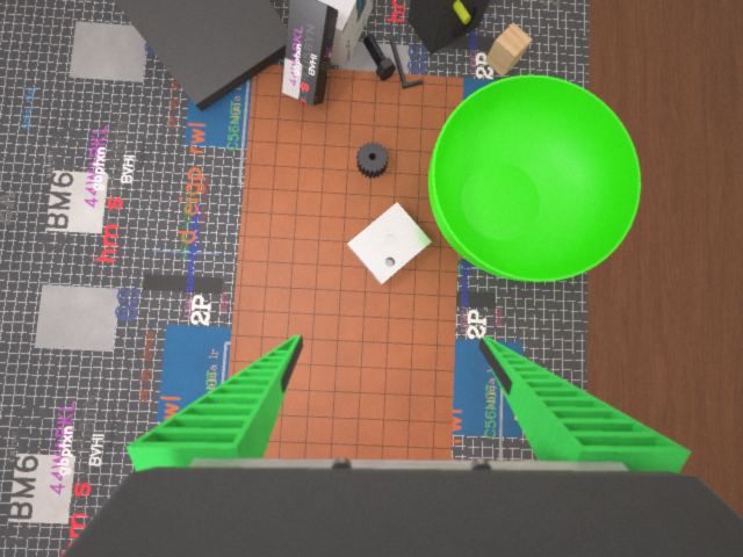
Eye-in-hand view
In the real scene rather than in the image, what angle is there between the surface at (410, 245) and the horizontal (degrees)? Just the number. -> 0
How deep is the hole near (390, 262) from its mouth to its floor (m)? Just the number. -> 0.023
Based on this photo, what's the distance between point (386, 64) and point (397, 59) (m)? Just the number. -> 0.035
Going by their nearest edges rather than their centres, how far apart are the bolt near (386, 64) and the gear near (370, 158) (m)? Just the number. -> 0.099
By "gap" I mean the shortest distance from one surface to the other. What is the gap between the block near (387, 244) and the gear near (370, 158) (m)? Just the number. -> 0.050
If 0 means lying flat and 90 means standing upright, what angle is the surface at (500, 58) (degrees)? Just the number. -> 90
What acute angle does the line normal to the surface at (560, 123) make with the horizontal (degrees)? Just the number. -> 29
